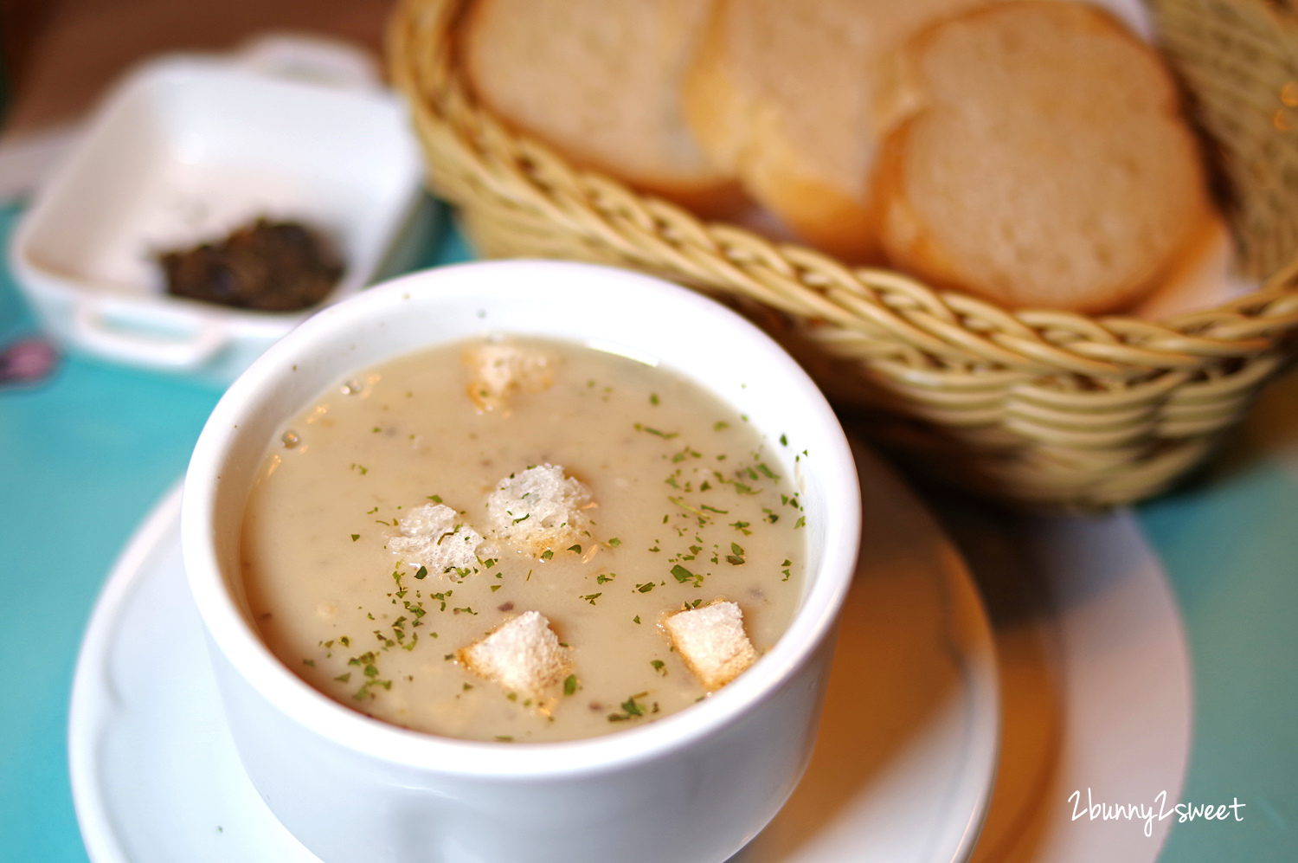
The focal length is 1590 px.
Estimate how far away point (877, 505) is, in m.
0.307
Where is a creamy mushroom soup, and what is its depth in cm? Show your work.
Location: (519, 543)
Edges: (243, 543), (804, 543)
Size in the image = 804 - 243 = 561 px
Physical size ≈ 9.2 cm
Distance = focal length · physical size / size in the image = 1590 · 9.2 / 561 = 26.1 cm
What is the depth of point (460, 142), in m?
0.314
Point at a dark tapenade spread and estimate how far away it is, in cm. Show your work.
Location: (256, 267)
Edges: (166, 273), (340, 264)
Size in the image = √((340 - 166)² + (273 - 264)²) = 174 px
Physical size ≈ 3.9 cm
Distance = focal length · physical size / size in the image = 1590 · 3.9 / 174 = 35.6 cm
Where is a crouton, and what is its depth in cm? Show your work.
Location: (519, 655)
Edges: (456, 653), (568, 657)
Size in the image = √((568 - 456)² + (657 - 653)²) = 112 px
Physical size ≈ 1.7 cm
Distance = focal length · physical size / size in the image = 1590 · 1.7 / 112 = 24.1 cm
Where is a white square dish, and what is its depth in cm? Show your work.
Location: (208, 191)
Edges: (33, 300), (395, 98)
Size in the image = √((395 - 33)² + (300 - 98)²) = 415 px
Physical size ≈ 10.2 cm
Distance = focal length · physical size / size in the image = 1590 · 10.2 / 415 = 39.1 cm
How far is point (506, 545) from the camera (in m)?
0.261
